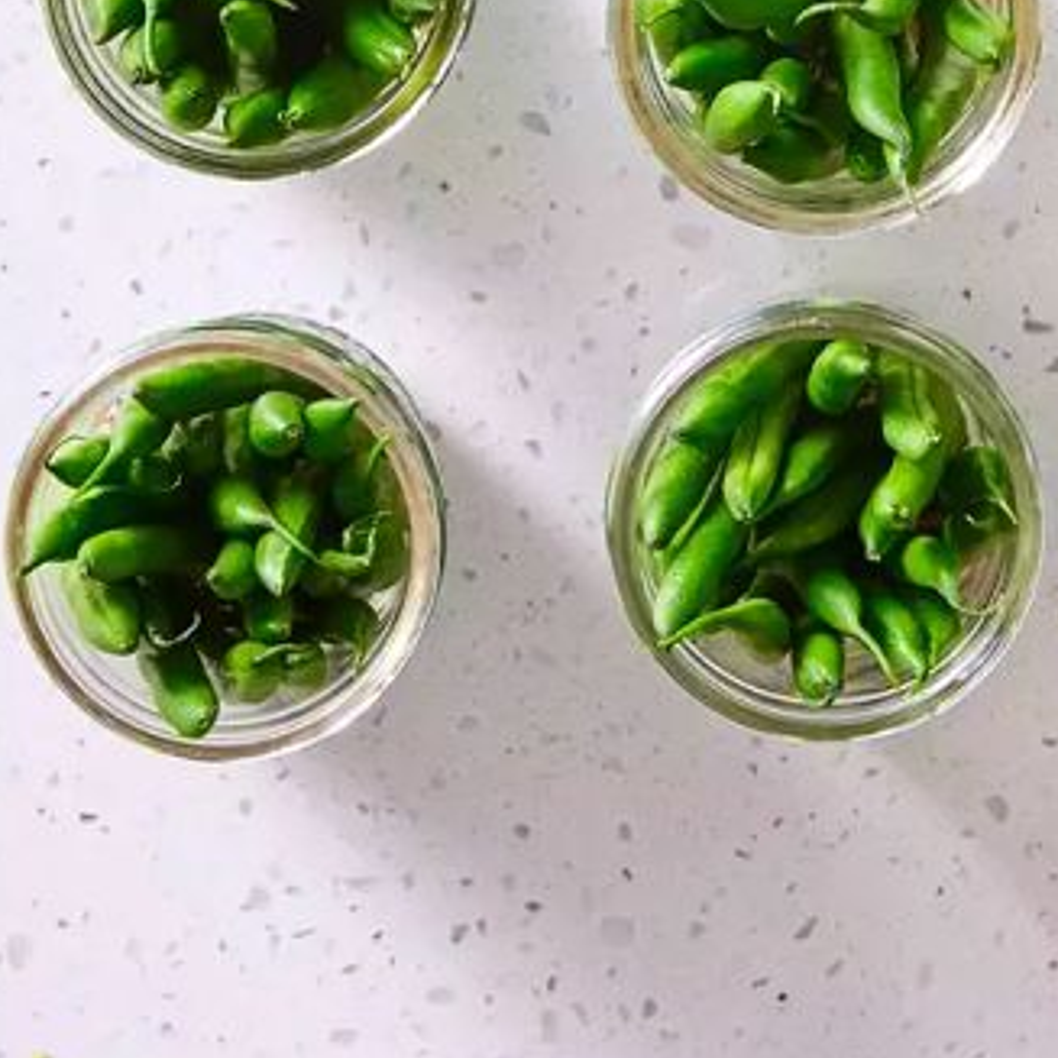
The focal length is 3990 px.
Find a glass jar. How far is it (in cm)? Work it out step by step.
Pixel: (393, 606)
Edge pixels: (111, 729), (363, 347)
Size in pixels = √((363 - 111)² + (729 - 347)²) = 458 px
Real size ≈ 7.9 cm
Depth = focal length × real size / size in pixels = 3990 × 7.9 / 458 = 68.8 cm
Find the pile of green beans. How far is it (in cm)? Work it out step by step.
Pixel: (224, 535)
Edge pixels: (27, 541), (406, 532)
Size in pixels = √((406 - 27)² + (541 - 532)²) = 379 px
Real size ≈ 6.4 cm
Depth = focal length × real size / size in pixels = 3990 × 6.4 / 379 = 67.4 cm
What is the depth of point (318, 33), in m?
0.68
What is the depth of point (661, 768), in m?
0.72
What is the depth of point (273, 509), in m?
0.67
